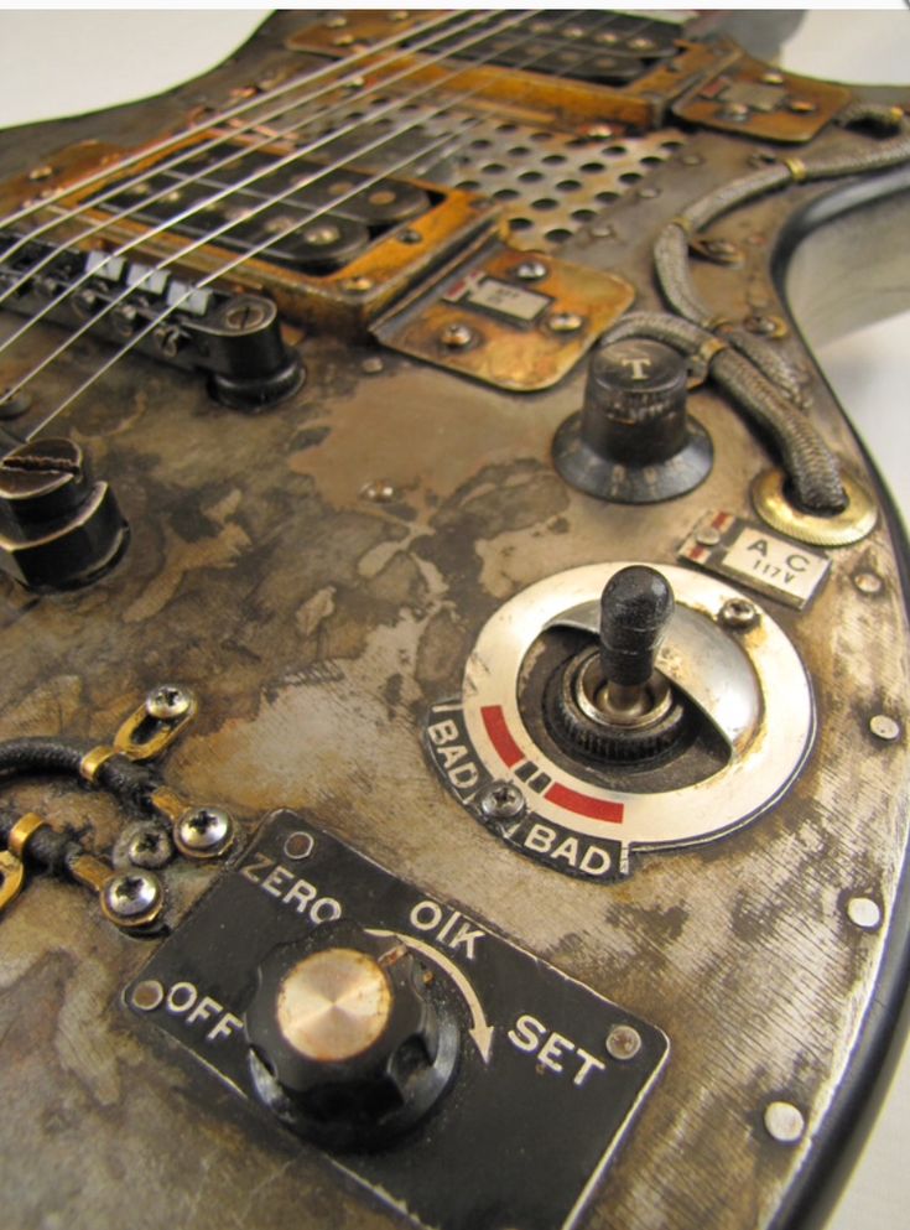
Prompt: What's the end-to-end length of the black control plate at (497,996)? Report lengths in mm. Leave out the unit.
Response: 62

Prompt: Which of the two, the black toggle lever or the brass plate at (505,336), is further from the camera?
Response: brass plate

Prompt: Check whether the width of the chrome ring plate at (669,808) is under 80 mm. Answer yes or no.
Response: Yes

